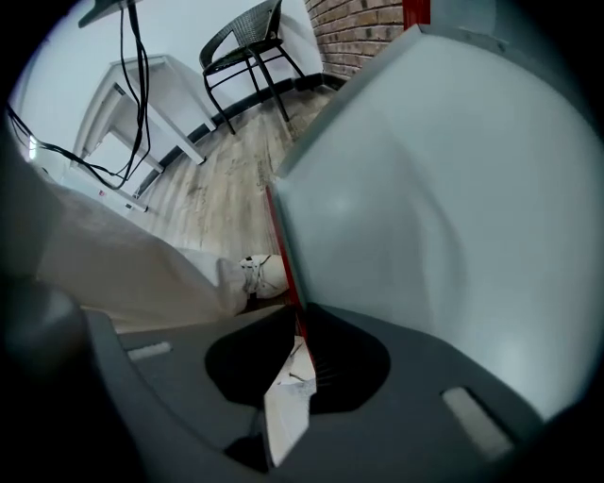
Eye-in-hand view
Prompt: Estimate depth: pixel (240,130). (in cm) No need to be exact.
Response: 73

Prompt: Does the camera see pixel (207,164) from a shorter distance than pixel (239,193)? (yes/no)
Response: no

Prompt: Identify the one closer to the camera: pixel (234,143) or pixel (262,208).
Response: pixel (262,208)

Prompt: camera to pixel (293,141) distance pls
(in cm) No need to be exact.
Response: 51

